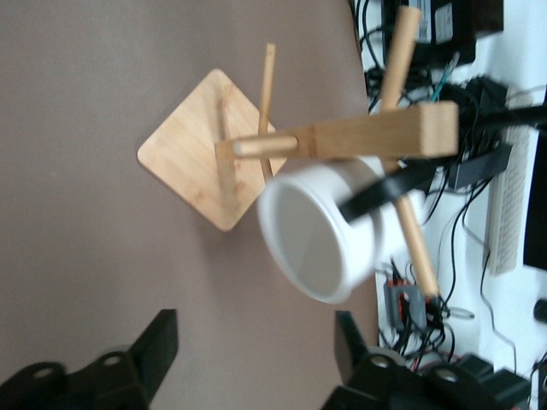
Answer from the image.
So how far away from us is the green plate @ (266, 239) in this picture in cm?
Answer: I can't find the green plate in this picture.
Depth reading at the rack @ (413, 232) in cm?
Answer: 17.7 centimetres or so.
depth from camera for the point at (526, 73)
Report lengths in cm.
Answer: 77.1 centimetres.
